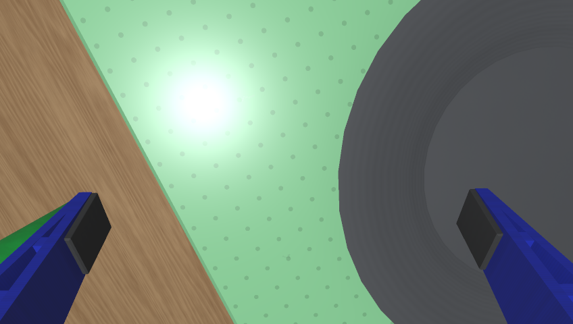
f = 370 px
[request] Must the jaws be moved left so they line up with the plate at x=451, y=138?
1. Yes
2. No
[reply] 2
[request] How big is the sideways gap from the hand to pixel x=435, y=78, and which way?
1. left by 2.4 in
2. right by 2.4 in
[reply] 2
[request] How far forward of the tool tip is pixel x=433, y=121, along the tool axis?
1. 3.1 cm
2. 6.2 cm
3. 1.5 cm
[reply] 2
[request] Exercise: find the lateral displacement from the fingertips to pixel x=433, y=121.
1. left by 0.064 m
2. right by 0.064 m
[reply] 2
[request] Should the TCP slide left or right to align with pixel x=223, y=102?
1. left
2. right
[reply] 1
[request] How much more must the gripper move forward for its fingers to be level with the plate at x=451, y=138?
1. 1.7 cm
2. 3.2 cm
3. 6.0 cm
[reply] 3
